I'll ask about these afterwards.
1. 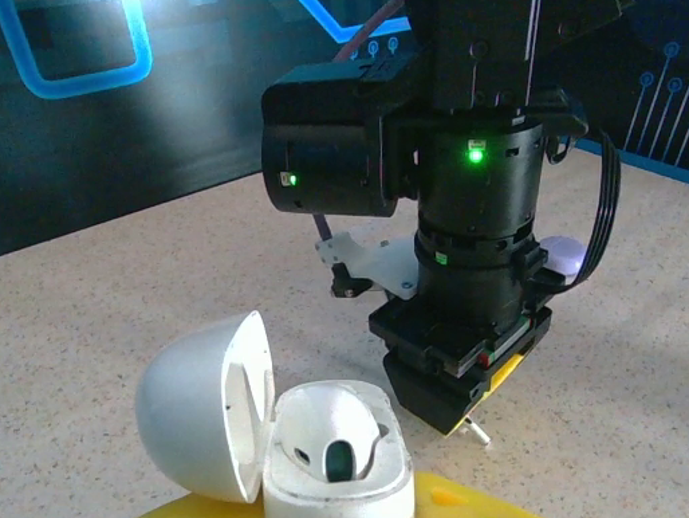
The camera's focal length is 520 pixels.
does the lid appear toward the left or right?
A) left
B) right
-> A)
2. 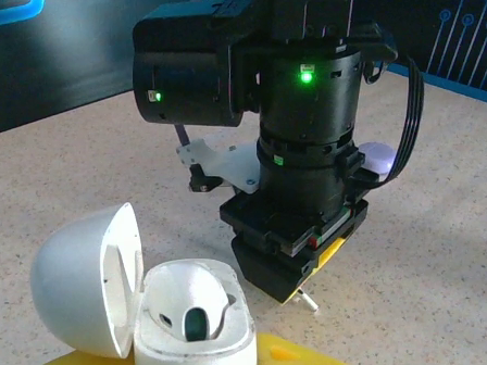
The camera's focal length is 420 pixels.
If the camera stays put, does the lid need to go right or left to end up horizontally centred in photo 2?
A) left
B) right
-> B)
